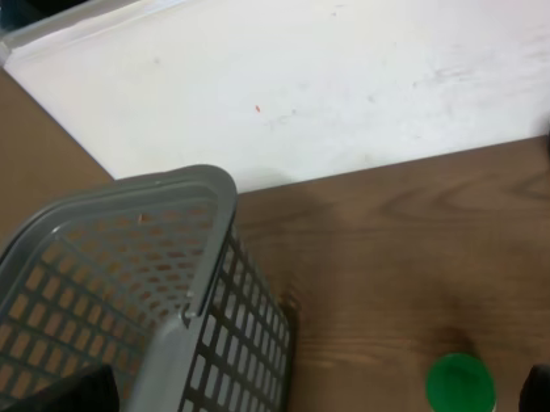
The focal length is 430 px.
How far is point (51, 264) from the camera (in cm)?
50.7
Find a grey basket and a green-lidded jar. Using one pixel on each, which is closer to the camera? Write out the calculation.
Grey basket: pixel (124, 286), depth ≈ 58.1 cm
Green-lidded jar: pixel (460, 381), depth ≈ 41.6 cm
Compare the depths: 41.6 < 58.1
Closer: green-lidded jar
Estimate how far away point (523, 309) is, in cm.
51.7
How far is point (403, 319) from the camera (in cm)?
56.1
